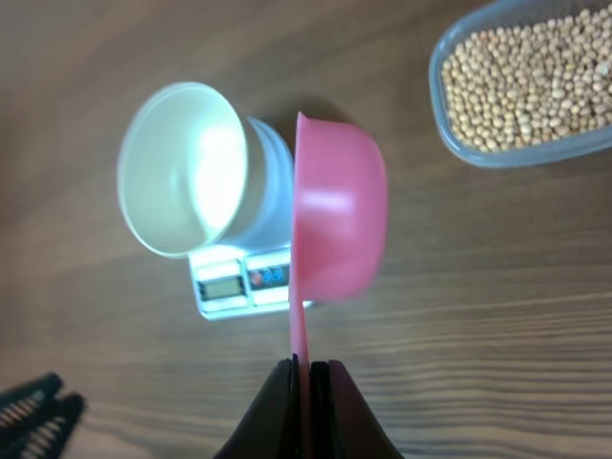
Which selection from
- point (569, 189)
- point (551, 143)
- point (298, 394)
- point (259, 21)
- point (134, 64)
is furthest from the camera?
point (134, 64)

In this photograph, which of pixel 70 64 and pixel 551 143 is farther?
pixel 70 64

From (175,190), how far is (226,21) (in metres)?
0.23

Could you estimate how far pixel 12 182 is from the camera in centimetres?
75.4

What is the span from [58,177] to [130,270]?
9.49 inches

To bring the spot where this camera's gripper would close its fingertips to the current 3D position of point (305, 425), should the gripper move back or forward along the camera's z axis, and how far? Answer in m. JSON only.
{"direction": "back", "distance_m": 0.017}

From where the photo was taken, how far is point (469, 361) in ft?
1.17

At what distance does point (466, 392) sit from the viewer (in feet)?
1.17

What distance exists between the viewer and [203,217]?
1.525ft

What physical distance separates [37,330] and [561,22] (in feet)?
2.66

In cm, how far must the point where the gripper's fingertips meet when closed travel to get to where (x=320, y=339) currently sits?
34.3

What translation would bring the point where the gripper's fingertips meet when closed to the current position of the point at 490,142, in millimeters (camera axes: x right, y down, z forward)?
(131, -97, 198)

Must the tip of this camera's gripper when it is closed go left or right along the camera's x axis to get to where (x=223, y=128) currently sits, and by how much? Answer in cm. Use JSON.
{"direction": "left", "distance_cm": 8.9}

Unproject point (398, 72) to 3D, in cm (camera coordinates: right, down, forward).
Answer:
(9.1, -15.4, 40.2)

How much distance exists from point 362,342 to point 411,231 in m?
0.12

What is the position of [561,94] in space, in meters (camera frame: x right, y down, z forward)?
(0.183, -0.096, 0.290)

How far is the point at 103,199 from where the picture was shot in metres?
0.62

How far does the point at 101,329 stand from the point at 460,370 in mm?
500

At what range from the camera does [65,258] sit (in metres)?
0.66

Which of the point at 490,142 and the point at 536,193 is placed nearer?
the point at 490,142

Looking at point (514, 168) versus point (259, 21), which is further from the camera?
point (259, 21)

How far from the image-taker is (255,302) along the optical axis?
0.45 metres

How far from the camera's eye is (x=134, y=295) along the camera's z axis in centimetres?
57.3

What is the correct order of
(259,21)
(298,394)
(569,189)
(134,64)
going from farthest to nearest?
(134,64) > (259,21) > (569,189) > (298,394)

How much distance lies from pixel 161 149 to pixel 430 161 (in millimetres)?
285

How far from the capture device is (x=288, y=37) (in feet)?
1.54

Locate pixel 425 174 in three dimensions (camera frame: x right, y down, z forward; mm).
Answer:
(111, -52, 384)
